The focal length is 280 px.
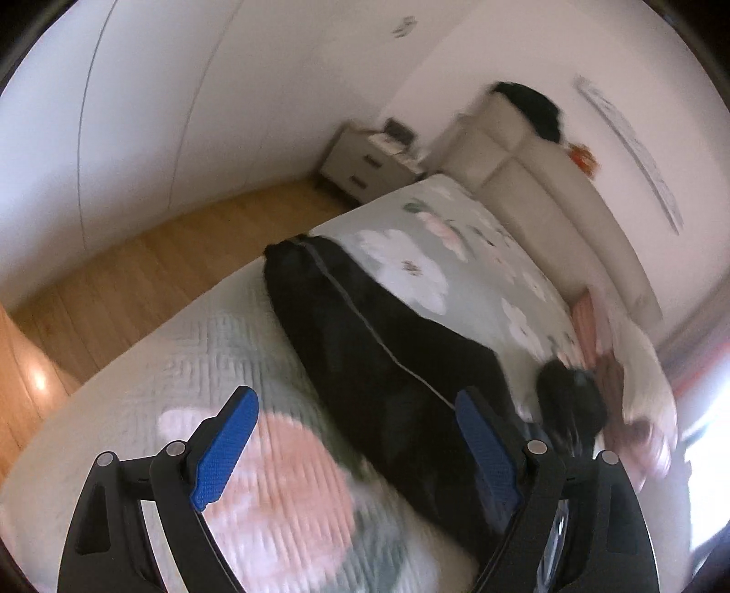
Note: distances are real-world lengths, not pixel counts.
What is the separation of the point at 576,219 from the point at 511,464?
1764 mm

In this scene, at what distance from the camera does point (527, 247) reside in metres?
1.38

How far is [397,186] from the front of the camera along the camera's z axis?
1412mm

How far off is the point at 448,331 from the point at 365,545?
10.78 inches

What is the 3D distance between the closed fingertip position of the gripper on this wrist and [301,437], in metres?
0.14

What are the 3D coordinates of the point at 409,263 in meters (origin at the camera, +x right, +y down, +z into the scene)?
(0.095, -0.087, 0.505)

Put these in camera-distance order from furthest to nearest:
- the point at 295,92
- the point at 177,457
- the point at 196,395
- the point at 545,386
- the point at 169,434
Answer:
1. the point at 295,92
2. the point at 545,386
3. the point at 196,395
4. the point at 169,434
5. the point at 177,457

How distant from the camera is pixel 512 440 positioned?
73 millimetres

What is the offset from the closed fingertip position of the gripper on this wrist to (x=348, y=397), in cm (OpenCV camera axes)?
(-0.9, 4.8, 12.7)

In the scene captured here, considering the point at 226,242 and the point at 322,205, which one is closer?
the point at 226,242

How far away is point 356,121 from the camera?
4.623ft

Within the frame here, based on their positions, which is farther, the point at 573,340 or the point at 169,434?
the point at 573,340

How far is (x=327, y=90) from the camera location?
3.276ft

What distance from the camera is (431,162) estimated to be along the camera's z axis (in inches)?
58.17

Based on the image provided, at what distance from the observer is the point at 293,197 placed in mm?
1411

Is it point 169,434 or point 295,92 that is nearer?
point 169,434

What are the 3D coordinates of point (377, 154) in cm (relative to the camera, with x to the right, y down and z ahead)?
(10.6, -84.9, 135.6)

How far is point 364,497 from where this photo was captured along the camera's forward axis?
0.22 m

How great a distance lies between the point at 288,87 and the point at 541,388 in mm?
1289

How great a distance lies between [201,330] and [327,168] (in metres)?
1.55

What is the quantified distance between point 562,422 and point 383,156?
143.6 cm

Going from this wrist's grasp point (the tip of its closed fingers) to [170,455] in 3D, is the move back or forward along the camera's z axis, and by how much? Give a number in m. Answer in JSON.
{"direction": "back", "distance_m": 0.065}

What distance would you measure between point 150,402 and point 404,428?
234mm

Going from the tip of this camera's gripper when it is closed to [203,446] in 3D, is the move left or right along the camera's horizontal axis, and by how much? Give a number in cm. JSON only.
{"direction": "left", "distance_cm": 4.9}

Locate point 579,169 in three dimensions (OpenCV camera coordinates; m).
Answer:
(1.252, -0.801, 1.067)

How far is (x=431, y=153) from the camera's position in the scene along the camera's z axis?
1.50m

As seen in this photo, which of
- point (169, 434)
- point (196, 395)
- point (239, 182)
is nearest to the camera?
point (169, 434)
